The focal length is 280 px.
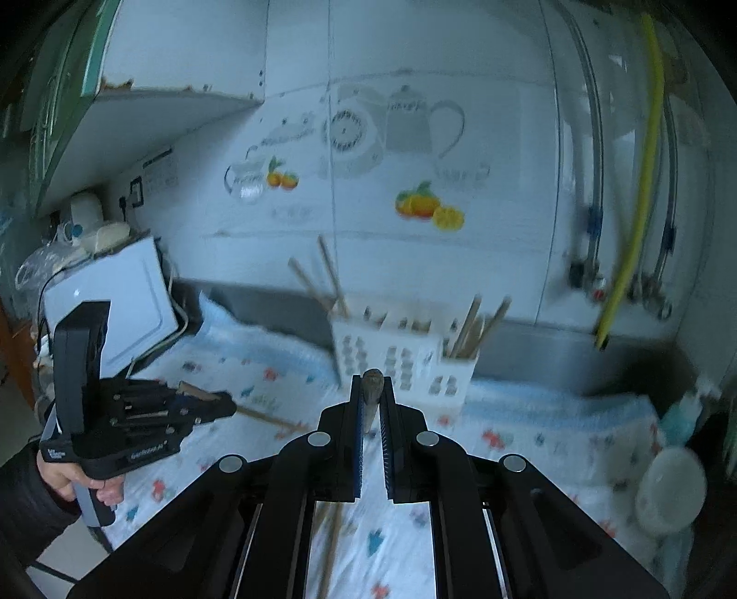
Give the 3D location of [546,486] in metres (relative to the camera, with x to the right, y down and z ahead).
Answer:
(0.046, 0.044, 0.051)

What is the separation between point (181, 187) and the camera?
49.4cm

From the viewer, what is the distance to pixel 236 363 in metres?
0.496

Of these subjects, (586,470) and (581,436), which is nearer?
(586,470)

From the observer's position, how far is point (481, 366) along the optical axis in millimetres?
423

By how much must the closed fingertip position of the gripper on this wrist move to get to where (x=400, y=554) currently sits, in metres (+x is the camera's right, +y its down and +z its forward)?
(0.032, 0.207, 0.078)

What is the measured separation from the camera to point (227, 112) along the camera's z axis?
365mm

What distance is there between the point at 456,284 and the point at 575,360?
23.7cm

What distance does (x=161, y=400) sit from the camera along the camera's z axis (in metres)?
0.187

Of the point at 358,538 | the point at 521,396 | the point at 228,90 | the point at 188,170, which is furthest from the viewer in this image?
the point at 188,170

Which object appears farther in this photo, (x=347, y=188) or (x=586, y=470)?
(x=347, y=188)

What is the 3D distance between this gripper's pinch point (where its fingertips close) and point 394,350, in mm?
217

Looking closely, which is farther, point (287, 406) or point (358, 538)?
point (287, 406)

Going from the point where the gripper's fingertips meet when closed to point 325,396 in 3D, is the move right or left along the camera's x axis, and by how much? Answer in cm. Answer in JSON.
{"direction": "left", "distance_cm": 6.7}

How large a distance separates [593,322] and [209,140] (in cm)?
76.8

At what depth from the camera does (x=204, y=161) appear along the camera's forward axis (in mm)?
446

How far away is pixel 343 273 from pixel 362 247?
0.191 feet

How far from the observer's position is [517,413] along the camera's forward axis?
1.209 feet

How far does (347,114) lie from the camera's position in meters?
0.339

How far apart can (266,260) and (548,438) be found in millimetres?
560

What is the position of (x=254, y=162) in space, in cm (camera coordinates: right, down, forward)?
(-19.9, -26.5, 41.8)

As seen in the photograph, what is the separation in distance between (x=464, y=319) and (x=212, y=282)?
540 mm

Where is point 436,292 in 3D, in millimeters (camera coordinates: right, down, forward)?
(105, -31, 425)

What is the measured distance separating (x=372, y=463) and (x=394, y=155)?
40.8cm

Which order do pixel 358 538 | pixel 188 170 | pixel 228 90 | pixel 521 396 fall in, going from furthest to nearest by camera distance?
pixel 188 170, pixel 521 396, pixel 228 90, pixel 358 538

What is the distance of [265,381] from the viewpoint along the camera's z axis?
0.454m

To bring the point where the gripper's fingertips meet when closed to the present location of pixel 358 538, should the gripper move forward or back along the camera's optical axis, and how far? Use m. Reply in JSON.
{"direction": "forward", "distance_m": 0.097}
